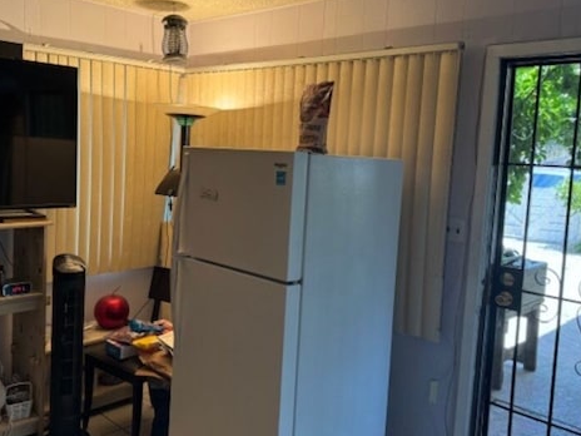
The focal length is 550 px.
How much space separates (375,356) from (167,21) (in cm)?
229

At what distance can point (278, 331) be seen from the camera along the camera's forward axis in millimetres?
2085

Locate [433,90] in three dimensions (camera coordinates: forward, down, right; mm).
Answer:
(2506, -581, 654)

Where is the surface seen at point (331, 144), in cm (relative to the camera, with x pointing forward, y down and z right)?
(289, -39, 21)

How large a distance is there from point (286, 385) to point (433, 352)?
0.90 meters

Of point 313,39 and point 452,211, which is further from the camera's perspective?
point 313,39

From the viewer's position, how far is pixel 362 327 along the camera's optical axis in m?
2.42

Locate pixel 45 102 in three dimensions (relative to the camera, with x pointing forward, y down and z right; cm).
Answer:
(269, -58, -123)

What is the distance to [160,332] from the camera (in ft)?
10.1

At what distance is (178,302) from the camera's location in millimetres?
2475

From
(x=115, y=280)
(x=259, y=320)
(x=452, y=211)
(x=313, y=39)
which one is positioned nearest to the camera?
(x=259, y=320)

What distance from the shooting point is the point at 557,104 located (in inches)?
91.3

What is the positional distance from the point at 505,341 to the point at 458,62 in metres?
1.27

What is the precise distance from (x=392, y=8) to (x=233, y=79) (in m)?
1.12

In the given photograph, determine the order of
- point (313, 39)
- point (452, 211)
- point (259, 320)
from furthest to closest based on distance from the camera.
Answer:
point (313, 39), point (452, 211), point (259, 320)

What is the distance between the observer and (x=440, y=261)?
8.39ft

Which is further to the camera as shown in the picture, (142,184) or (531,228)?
(142,184)

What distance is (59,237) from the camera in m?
3.18

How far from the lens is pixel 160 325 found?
10.5ft

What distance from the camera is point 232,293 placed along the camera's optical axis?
224 centimetres

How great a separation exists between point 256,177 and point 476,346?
1287 mm

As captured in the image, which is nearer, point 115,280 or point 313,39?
point 313,39

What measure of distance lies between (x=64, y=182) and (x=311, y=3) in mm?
1662
